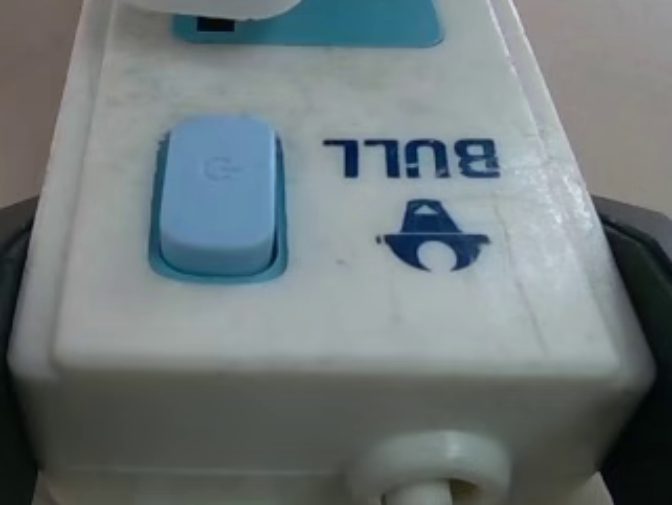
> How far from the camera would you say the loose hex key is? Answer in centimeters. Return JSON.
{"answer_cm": null}
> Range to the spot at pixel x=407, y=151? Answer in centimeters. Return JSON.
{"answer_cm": 9.0}
